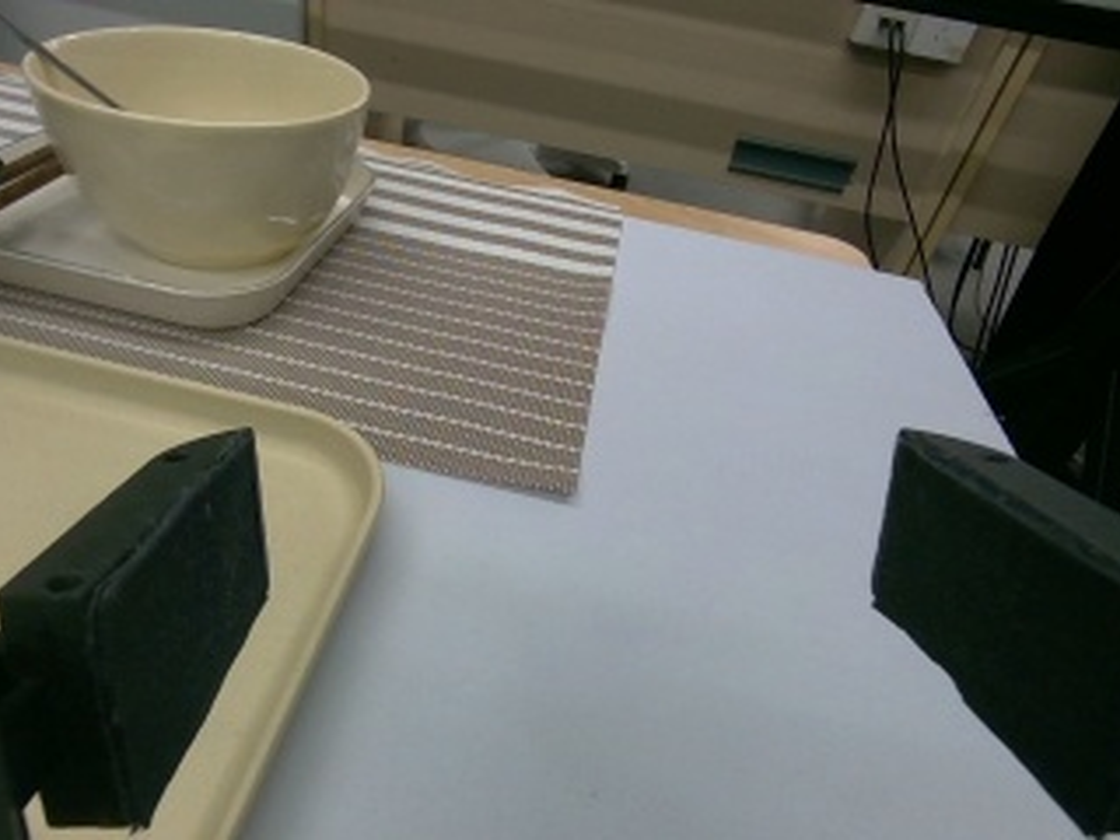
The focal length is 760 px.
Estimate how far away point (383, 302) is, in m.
0.298
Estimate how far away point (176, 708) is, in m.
0.077
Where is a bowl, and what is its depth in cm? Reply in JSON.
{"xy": [208, 166], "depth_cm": 24.8}
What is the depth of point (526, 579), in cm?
19.8
